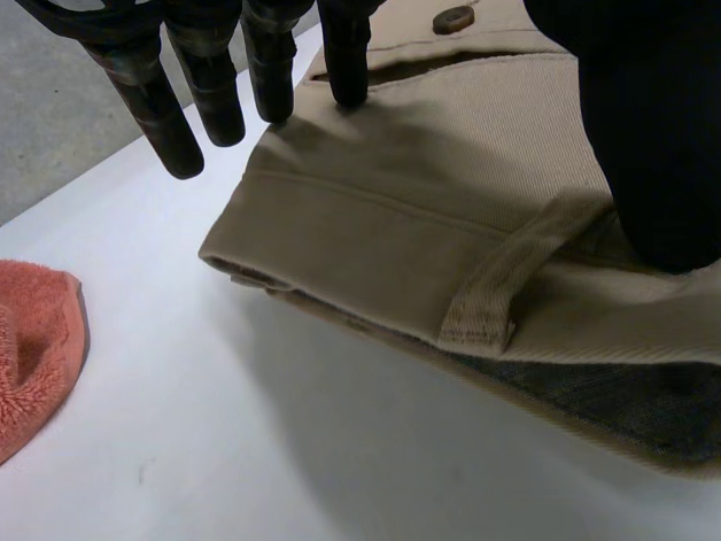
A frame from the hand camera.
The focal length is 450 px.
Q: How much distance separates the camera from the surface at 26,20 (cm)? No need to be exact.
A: About 49 cm
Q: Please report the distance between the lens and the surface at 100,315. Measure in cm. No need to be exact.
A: About 26 cm
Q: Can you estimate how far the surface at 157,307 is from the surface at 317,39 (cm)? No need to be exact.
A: About 47 cm
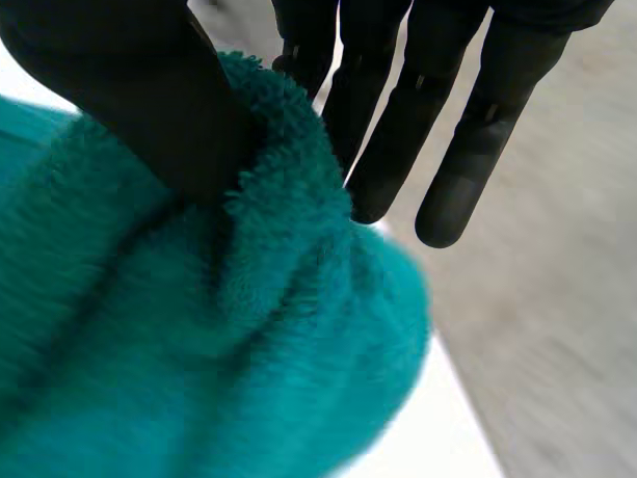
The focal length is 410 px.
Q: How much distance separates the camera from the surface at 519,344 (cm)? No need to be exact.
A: About 59 cm
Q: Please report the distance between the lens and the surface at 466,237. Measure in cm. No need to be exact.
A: About 67 cm
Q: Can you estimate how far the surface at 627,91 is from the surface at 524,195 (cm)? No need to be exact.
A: About 20 cm
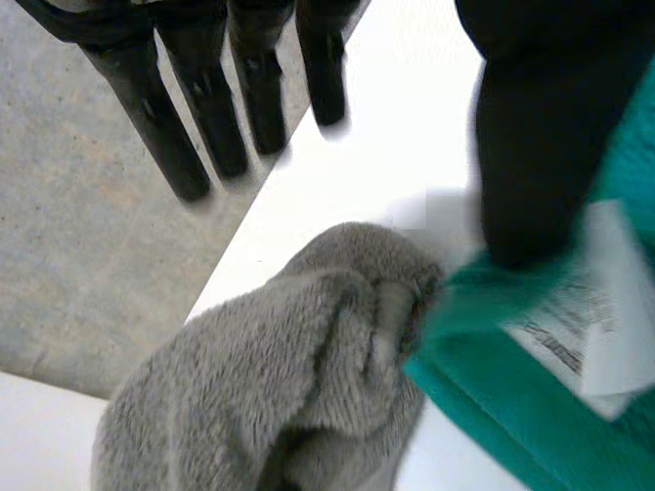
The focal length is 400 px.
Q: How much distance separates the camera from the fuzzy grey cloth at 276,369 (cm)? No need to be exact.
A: About 14 cm
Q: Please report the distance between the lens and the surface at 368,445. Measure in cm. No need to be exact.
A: About 15 cm
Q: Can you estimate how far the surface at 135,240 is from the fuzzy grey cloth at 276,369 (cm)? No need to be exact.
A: About 45 cm
